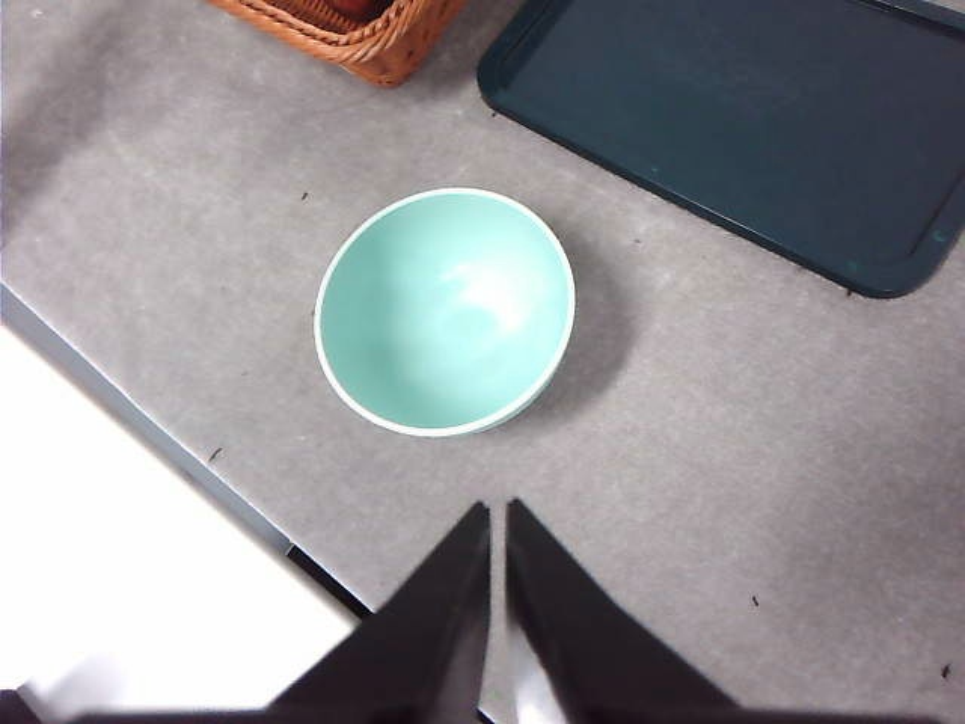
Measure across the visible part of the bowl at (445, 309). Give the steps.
True size ≈ 11.9 cm
Edges: (315, 312), (573, 312)
Apparent size = 573 - 315 = 258 px
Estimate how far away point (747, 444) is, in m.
0.314
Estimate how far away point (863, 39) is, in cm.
36.4
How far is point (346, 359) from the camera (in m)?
0.319
